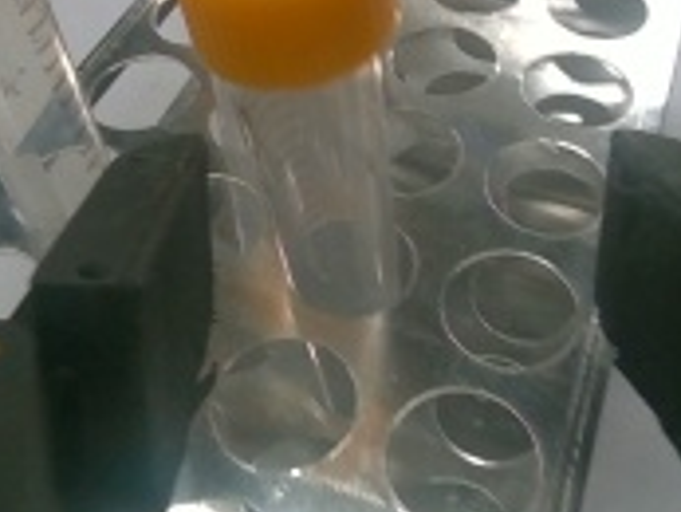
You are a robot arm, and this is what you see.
distance from camera to the surface at (242, 372)? Answer: 4.5 inches
What's the length of the vector from the surface at (360, 210) to the surface at (242, 372)? Answer: 1.1 inches
How long would a straight line from the surface at (305, 486) to the surface at (305, 380) be? Answer: 0.6 inches
the surface at (553, 202) or the surface at (305, 486) nearer to camera Answer: The surface at (305, 486)
Please tell me the depth of the surface at (41, 1) as seen from the camera. Answer: 4.3 inches
From the camera's point of view, is the surface at (226, 139) or the surface at (360, 210) farther away? Answer: The surface at (226, 139)
